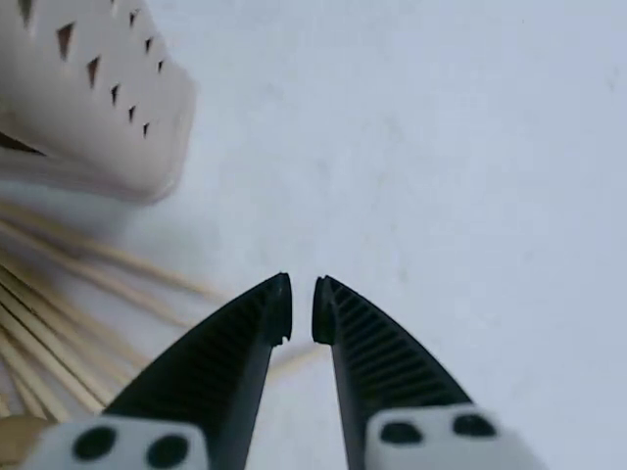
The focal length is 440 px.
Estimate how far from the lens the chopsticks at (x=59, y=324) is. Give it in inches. Estimated at 8.2 inches.
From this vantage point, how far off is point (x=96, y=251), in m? Roughly 0.214 metres.
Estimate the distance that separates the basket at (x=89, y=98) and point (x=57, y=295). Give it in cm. approx 12.0 centimetres
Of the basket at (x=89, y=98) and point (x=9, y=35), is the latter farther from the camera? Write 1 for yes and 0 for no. 0
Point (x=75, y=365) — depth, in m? Maybe 0.207 metres.
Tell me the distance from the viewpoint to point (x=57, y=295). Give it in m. It's 0.210 metres away.
